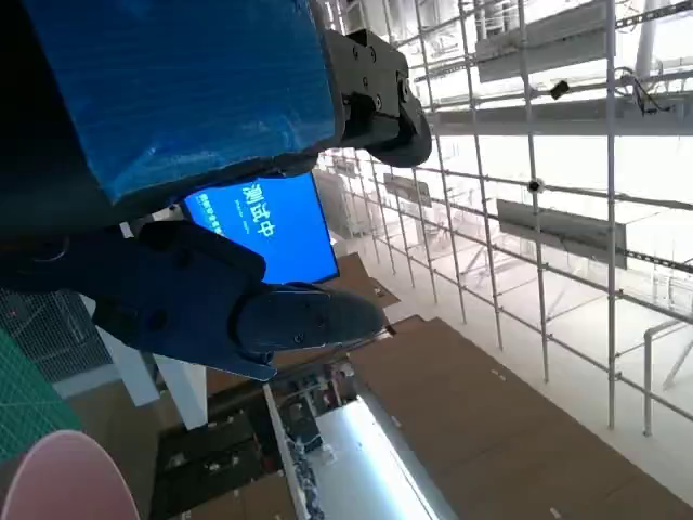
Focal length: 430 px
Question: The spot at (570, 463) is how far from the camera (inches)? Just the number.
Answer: 88.0

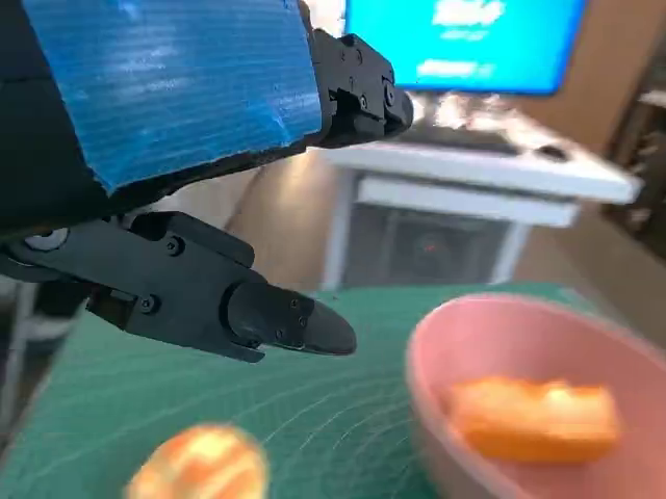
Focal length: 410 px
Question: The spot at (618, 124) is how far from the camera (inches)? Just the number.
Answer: 108.6

